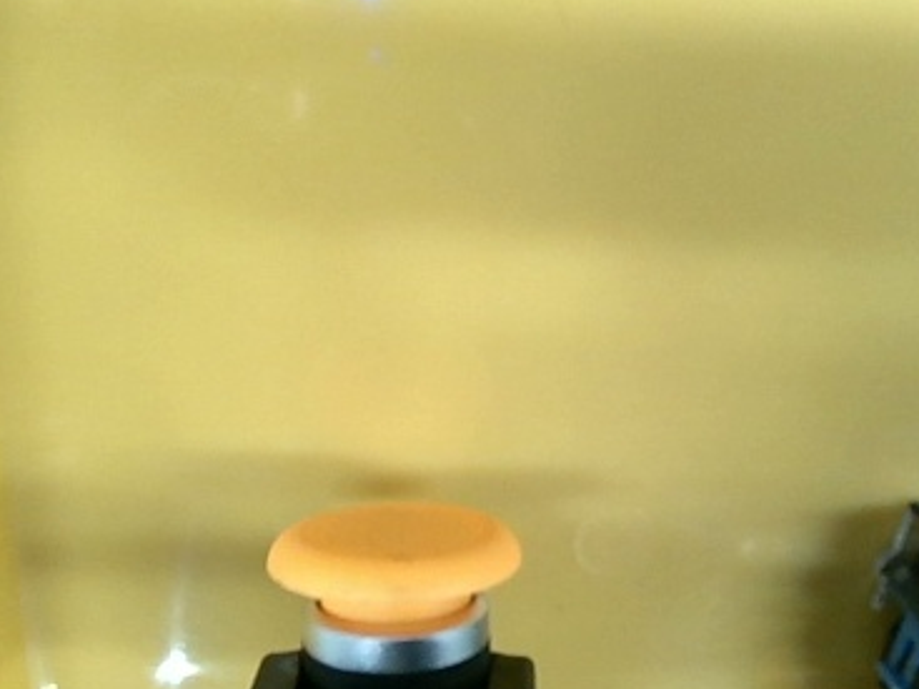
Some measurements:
What's the span of the yellow-orange cap near (391, 567) along its longest direction (meters)? Format: JSON -> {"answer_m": 0.039}
depth of the yellow-orange cap near (391, 567)
I need it in meters. Format: JSON -> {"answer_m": 0.149}
